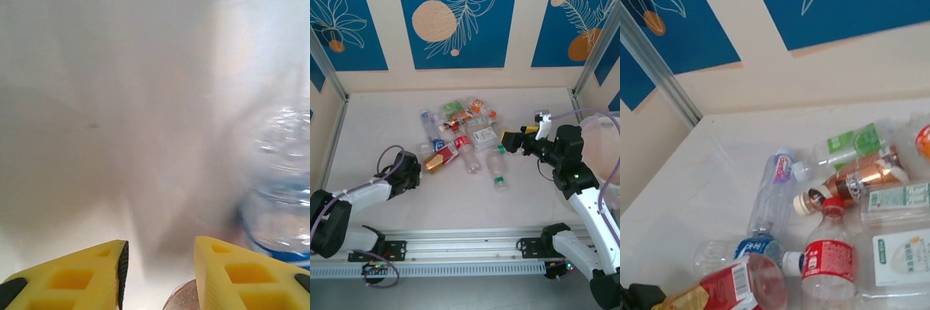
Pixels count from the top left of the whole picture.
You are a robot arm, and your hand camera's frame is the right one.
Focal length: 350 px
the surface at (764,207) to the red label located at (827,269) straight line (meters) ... 0.162
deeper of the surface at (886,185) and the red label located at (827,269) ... surface at (886,185)
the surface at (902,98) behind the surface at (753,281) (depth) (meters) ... 0.276
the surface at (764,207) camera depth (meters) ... 0.513
